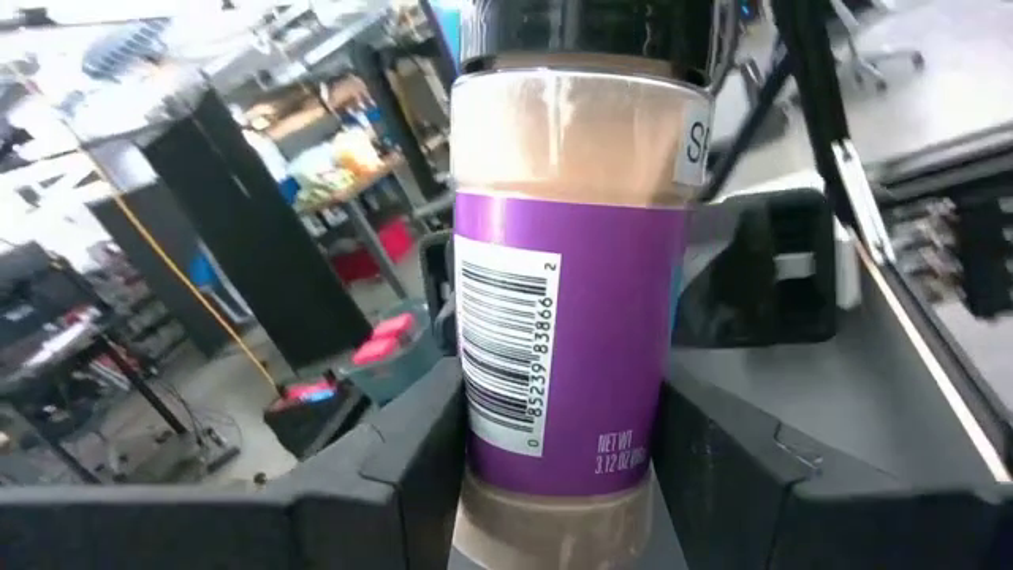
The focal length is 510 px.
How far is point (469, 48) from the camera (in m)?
0.077
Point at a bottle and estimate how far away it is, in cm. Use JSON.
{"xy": [581, 116], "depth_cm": 7.1}
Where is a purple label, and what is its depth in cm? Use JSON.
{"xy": [564, 268], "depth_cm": 7.6}
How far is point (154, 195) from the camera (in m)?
3.689
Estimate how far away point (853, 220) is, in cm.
59.1
